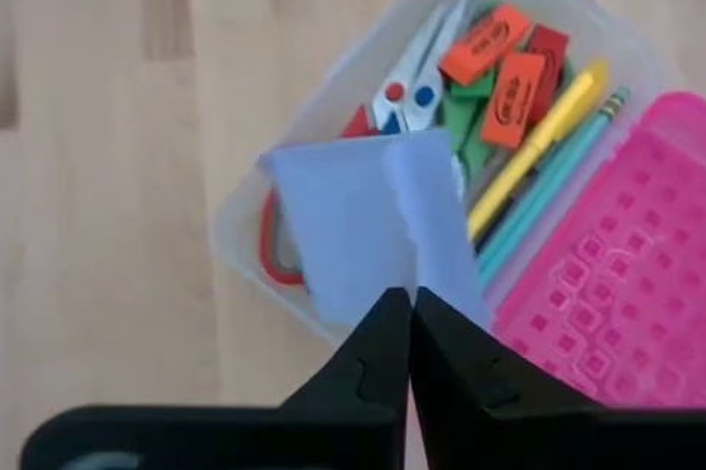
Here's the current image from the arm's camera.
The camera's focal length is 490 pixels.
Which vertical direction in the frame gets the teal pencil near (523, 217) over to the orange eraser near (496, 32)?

Up.

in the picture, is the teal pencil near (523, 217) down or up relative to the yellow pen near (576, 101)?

Down.

